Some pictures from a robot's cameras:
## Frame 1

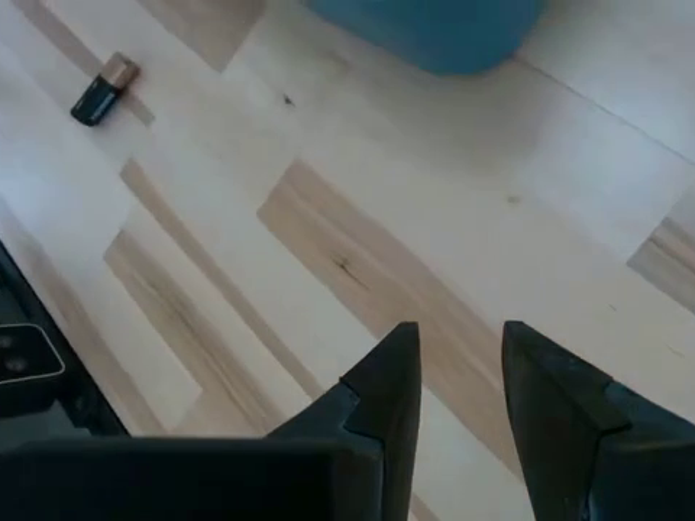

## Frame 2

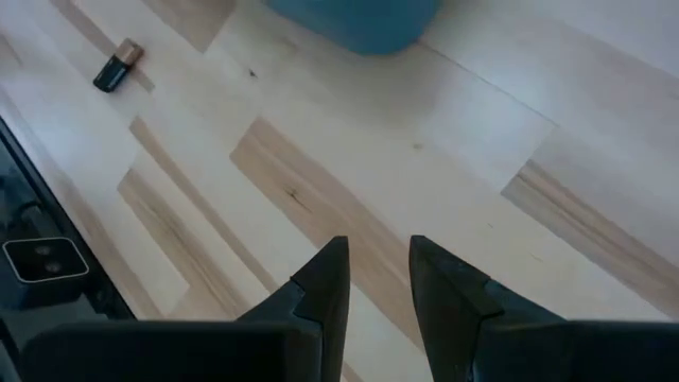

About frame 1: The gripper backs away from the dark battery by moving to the right.
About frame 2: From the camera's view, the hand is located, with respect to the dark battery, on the right.
